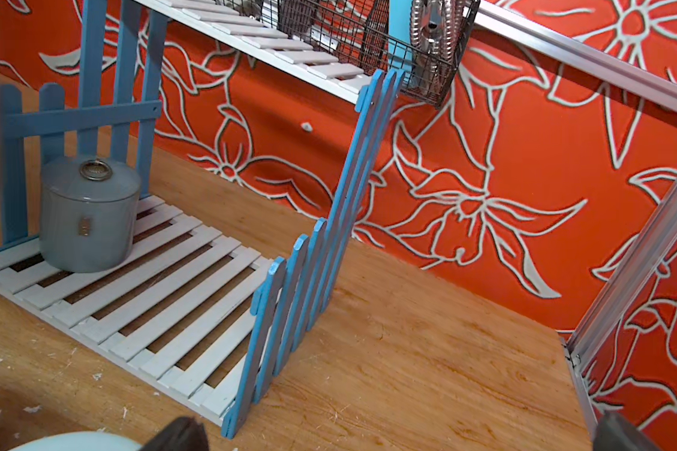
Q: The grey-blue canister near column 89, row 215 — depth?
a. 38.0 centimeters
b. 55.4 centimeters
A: a
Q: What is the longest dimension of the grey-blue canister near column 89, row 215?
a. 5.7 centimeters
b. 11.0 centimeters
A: b
